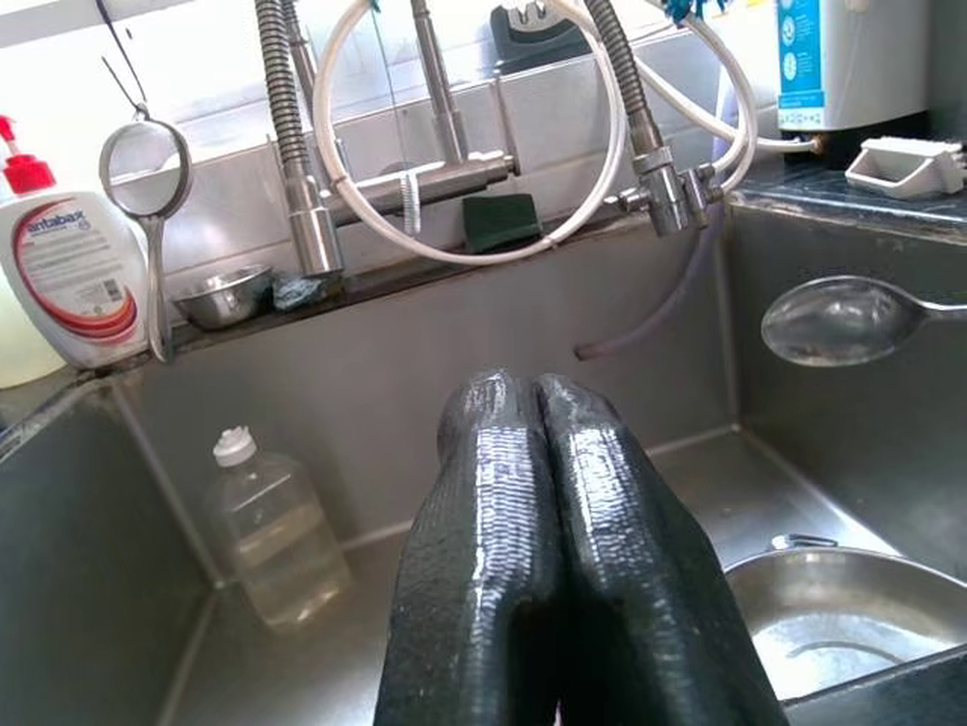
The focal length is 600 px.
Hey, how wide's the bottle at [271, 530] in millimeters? Edge to edge, the bottle at [271, 530] spans 75 mm.
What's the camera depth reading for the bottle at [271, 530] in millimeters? The camera's distance to the bottle at [271, 530] comes out to 474 mm.
